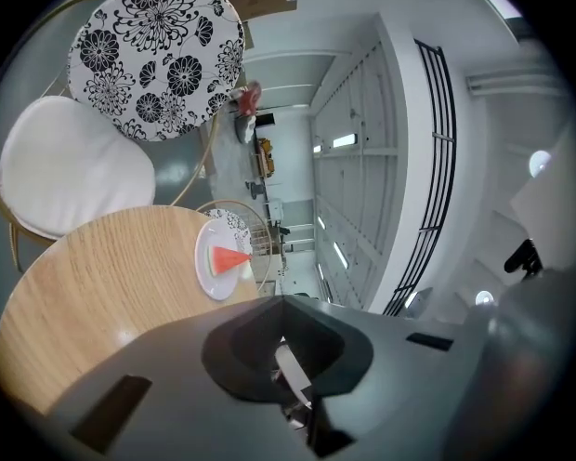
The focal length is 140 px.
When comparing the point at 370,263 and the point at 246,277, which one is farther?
the point at 370,263

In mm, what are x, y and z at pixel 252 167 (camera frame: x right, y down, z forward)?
(-1211, -2149, 4462)

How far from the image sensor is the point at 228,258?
219 mm

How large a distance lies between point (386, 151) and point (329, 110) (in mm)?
2936

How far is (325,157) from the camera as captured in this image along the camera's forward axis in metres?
4.371

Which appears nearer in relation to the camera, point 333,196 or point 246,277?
point 246,277

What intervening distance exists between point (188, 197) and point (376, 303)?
3510 millimetres

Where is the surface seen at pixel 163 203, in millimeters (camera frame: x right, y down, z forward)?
(-870, -191, 769)

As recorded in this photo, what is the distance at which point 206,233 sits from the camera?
0.219 m

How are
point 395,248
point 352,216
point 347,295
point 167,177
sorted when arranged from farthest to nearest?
point 347,295 → point 352,216 → point 395,248 → point 167,177

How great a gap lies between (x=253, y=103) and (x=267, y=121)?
5.435 ft

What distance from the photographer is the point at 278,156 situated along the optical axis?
16.958 feet

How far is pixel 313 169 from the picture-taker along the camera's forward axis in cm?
544.8

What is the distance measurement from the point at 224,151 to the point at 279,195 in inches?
144.41

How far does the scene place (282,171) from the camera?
547.0 cm

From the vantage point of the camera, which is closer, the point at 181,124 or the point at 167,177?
the point at 181,124

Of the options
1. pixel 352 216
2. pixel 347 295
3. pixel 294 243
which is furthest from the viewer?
pixel 294 243

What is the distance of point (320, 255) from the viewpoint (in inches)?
225.85

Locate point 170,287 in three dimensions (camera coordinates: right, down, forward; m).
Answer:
(-0.136, 0.068, 0.127)

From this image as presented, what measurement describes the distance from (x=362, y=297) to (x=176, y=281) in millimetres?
3885

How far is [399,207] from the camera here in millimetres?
1550

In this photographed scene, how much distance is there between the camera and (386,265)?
1.967 meters

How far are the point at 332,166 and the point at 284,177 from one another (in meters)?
2.146
